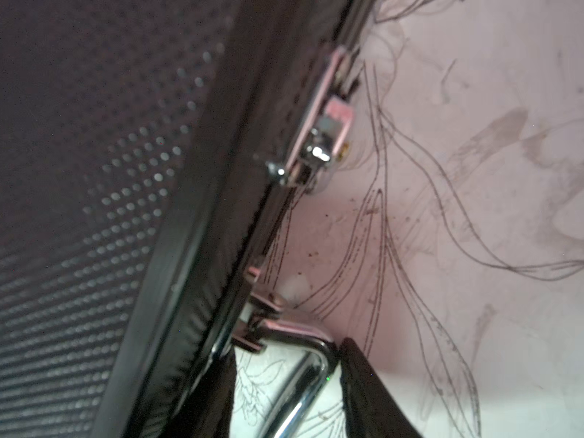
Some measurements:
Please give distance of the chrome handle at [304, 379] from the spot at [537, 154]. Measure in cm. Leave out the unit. 10.9
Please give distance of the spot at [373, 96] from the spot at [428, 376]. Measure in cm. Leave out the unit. 9.7
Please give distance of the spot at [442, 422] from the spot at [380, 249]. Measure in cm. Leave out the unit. 6.5
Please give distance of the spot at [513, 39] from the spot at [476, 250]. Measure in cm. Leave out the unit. 6.1
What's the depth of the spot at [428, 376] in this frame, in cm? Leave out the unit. 9.3
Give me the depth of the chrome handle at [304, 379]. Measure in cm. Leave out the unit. 10.2
